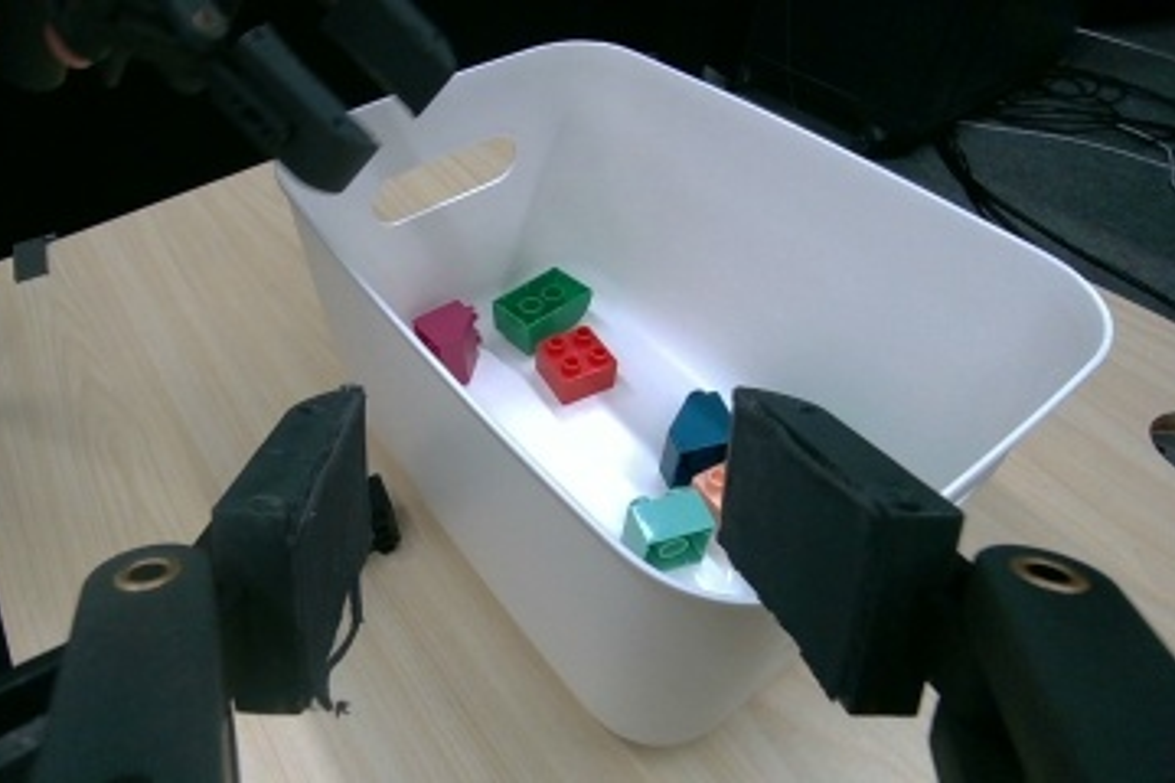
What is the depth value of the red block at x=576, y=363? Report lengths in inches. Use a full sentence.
Relative to the camera, the red block at x=576, y=363 sits at a depth of 14.6 in.

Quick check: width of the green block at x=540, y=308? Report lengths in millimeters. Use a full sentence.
The physical width of the green block at x=540, y=308 comes out to 37 mm.

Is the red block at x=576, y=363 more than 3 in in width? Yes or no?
No

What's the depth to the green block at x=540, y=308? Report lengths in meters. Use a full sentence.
The z-distance from the camera to the green block at x=540, y=308 is 0.394 m.

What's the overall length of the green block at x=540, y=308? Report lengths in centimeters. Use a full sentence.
The longest measurement of the green block at x=540, y=308 is around 5.2 cm.

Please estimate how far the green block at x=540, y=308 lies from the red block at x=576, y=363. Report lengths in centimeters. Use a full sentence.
Going straight from the green block at x=540, y=308 to the red block at x=576, y=363 covers 4.3 cm.

